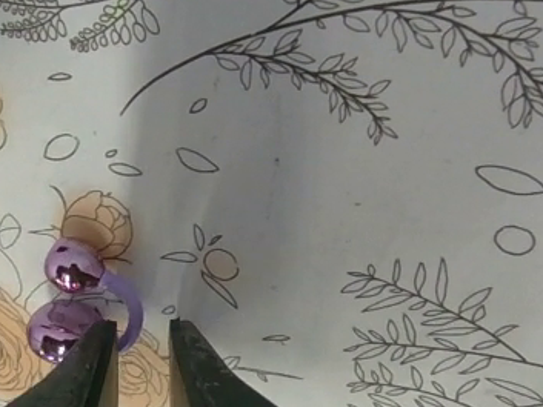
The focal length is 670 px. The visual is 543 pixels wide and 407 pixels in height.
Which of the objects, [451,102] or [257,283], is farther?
[257,283]

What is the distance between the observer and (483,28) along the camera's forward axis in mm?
113

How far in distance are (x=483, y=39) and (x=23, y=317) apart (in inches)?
4.76

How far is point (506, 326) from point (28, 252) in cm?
10.4

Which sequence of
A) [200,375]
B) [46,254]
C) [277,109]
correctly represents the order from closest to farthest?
1. [200,375]
2. [277,109]
3. [46,254]

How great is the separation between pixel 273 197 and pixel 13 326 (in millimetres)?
82

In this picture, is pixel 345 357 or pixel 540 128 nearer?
pixel 540 128

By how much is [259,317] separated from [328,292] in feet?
0.055

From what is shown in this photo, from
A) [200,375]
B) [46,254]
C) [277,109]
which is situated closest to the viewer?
[200,375]

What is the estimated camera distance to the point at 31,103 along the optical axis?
5.39 inches

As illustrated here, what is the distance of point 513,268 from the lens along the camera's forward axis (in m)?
0.127

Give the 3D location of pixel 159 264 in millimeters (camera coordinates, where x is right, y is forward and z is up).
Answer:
(-25, 146, -14)

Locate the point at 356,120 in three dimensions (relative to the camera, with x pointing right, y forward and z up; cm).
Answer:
(1.4, 12.3, 1.4)

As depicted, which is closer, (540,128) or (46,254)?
(540,128)

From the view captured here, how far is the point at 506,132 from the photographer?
119 mm

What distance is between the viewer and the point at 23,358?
0.169 meters

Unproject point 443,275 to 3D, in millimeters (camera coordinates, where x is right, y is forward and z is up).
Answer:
(31, 131, -14)

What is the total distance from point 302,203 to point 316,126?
0.051 ft

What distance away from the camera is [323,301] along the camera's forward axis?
0.139 meters

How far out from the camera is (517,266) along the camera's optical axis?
12.7cm

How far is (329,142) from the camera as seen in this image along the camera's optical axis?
4.95 inches

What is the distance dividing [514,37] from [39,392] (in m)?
0.091

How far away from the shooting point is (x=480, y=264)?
0.129 metres
